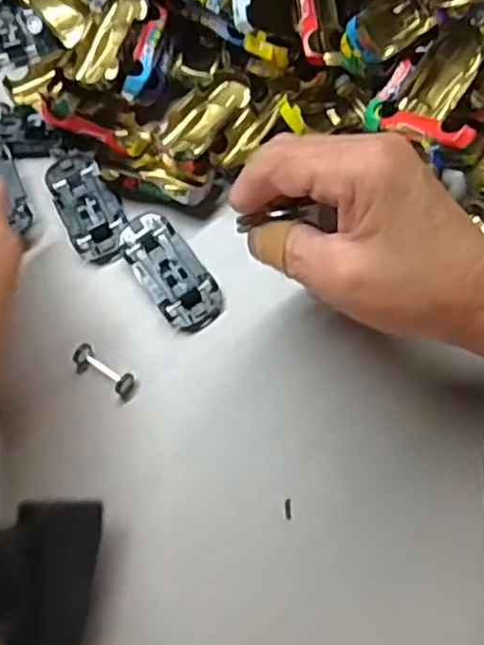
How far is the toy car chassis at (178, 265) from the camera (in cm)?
34.7
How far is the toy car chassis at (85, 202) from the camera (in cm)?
36.6
